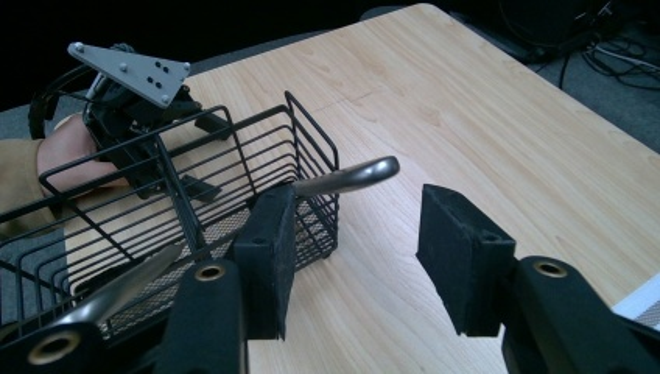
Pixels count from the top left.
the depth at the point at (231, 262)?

Seen from the camera, the point at (231, 262) lies at a depth of 6.8 cm.

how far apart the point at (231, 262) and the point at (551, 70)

Measured point to point, the point at (231, 262) and the point at (551, 70) are 183.4 cm apart.

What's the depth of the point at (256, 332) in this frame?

The range from the camera to the point at (256, 332) is 7.3 cm.

